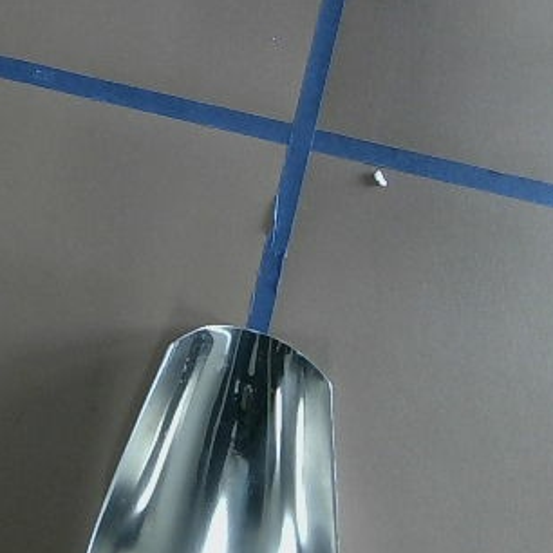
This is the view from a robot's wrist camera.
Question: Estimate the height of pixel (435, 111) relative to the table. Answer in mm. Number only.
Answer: 0

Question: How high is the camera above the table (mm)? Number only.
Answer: 371

